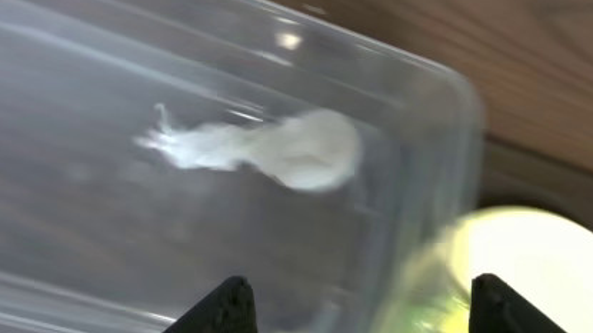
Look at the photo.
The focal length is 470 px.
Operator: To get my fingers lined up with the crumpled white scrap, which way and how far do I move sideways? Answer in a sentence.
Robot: The lateral shift required before the jaws line up with the crumpled white scrap is 4.0 cm left.
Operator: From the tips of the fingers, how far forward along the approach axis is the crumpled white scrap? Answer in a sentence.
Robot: Along where the gripper points, the separation between its tips and the crumpled white scrap is 15.5 cm.
